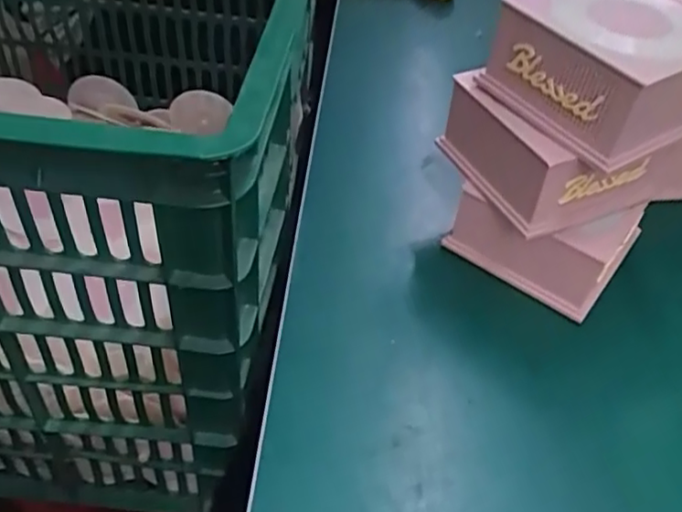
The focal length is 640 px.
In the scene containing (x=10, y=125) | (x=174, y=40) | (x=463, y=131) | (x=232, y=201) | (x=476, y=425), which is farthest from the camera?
(x=174, y=40)

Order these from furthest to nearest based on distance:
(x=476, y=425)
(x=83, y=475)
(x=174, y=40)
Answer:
(x=174, y=40), (x=83, y=475), (x=476, y=425)

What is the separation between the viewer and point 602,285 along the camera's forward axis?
424 millimetres

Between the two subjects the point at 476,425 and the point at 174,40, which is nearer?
the point at 476,425

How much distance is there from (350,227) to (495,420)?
166 mm

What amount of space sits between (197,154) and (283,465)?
0.574 ft

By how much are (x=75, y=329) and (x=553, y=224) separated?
0.301 m

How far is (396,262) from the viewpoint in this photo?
46.4 centimetres

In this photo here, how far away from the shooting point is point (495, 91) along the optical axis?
40.0cm

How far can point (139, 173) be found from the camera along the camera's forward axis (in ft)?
0.969

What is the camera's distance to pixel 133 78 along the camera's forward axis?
755 millimetres

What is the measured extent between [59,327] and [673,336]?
0.392m

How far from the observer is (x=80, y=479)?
1.871 ft

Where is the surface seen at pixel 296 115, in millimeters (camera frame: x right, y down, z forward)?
(-40, -125, 570)

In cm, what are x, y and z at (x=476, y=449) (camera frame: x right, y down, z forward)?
(7.8, 11.1, 37.4)

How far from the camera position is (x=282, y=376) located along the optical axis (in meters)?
0.386

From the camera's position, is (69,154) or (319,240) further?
(319,240)

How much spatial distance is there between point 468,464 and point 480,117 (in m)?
0.215

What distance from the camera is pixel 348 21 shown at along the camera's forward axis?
2.249 ft

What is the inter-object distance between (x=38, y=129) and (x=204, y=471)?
0.343 m

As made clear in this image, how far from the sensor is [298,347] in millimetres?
402

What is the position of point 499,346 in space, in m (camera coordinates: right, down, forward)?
(0.103, 0.059, 0.420)

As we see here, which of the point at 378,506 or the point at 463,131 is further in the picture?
the point at 463,131
